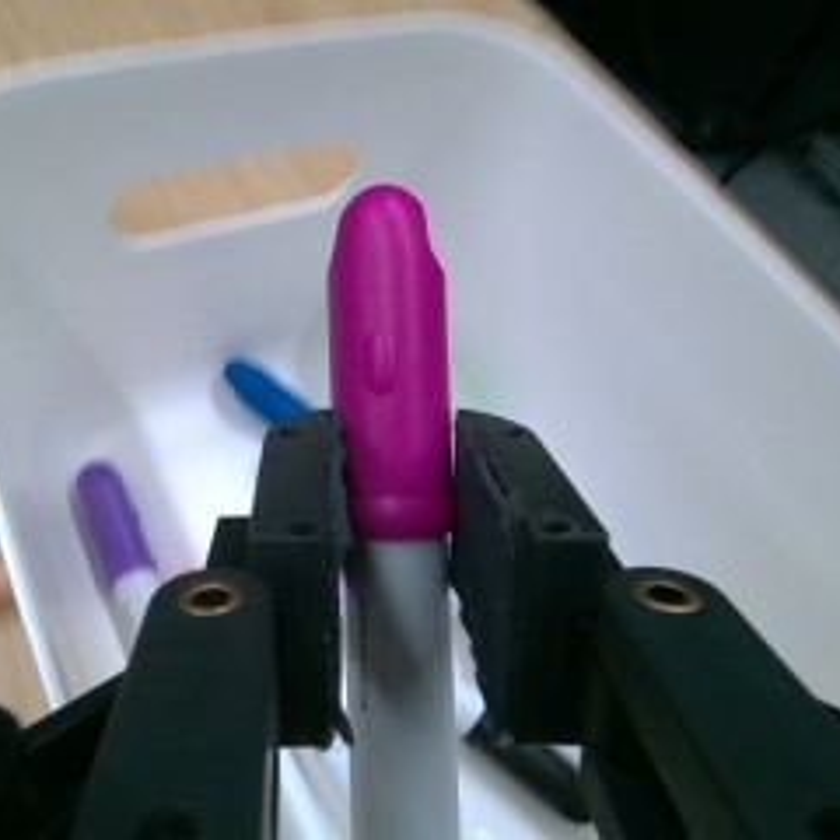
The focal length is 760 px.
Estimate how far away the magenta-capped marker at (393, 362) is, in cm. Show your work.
Actual span: about 1.7 cm
Edges: (335, 365), (447, 360)
Apparent span = sqrt((447 - 335)^2 + (365 - 360)^2) = 112 px
Distance from the camera = focal length * actual span / apparent span = 760 * 1.7 / 112 = 11.5 cm
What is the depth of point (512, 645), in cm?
7.8
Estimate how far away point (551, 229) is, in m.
0.24
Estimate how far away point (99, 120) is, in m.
0.19
